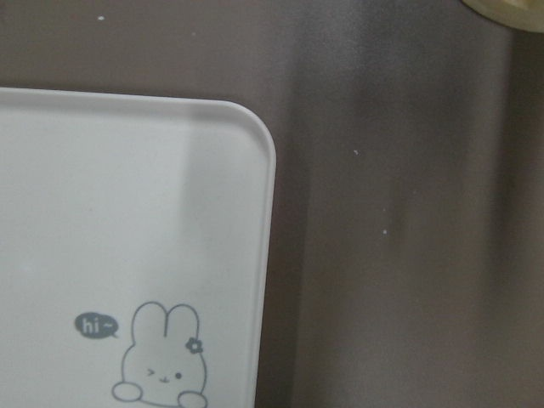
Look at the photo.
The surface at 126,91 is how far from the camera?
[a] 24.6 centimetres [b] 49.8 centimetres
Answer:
a
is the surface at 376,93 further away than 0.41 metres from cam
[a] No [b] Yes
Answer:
a
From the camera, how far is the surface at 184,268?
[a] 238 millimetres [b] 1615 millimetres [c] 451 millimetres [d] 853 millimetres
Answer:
a
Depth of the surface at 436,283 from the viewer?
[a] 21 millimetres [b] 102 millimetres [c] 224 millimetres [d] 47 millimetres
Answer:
c
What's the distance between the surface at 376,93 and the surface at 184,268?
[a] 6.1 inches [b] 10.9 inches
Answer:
a
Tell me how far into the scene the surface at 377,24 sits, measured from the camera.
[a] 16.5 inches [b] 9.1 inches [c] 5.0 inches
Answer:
b
